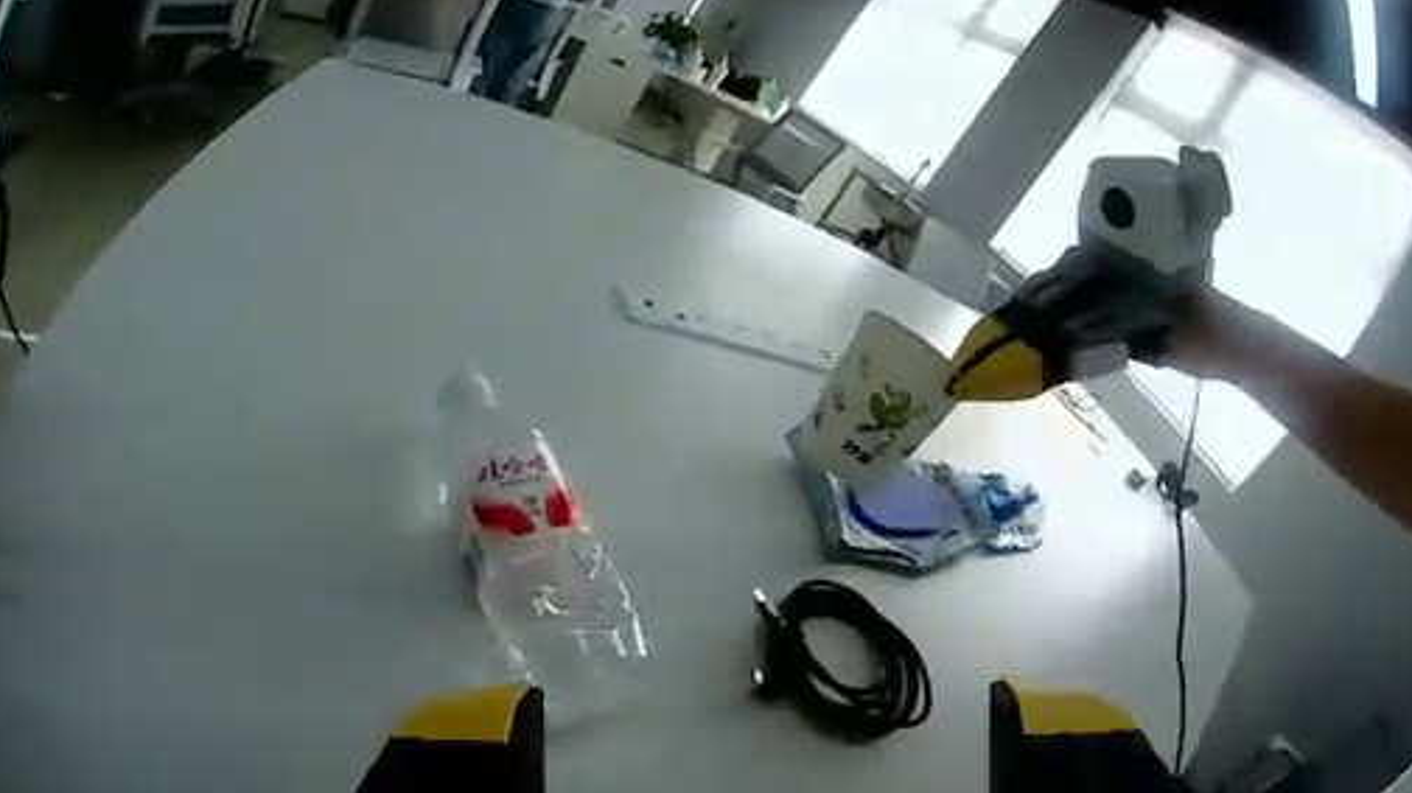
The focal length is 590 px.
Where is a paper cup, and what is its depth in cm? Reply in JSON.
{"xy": [883, 402], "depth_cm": 28.7}
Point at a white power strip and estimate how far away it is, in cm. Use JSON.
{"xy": [648, 309], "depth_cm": 52.5}
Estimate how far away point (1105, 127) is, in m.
2.369
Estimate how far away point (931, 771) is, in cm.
29.5
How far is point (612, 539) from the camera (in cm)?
30.8
